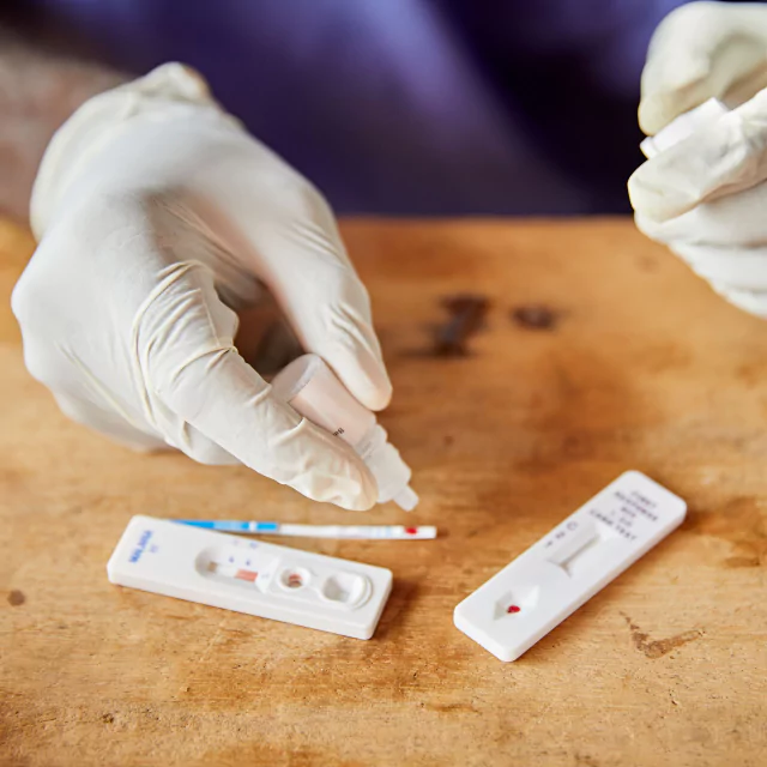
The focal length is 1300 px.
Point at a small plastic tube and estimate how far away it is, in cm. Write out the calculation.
Position in the image: (345, 423)
Edge pixels: (290, 363), (417, 503)
Span in the image = √((417 - 290)² + (503 - 363)²) = 189 px
Real span ≈ 4.9 cm
Depth = focal length × real span / span in the image = 1300 × 4.9 / 189 = 33.7 cm
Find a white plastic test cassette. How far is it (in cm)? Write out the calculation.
Position in the image: (251, 577)
Edge pixels: (116, 548), (385, 603)
Span in the image = √((385 - 116)² + (603 - 548)²) = 275 px
Real span ≈ 7.0 cm
Depth = focal length × real span / span in the image = 1300 × 7.0 / 275 = 33.1 cm
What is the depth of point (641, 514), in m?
0.345
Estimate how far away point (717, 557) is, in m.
0.337
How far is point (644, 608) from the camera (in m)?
0.326
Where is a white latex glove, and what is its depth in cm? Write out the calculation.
Position in the image: (182, 287)
Edge pixels: (82, 107), (344, 506)
Span in the image = √((344 - 82)² + (506 - 107)²) = 477 px
Real span ≈ 12.6 cm
Depth = focal length × real span / span in the image = 1300 × 12.6 / 477 = 34.3 cm
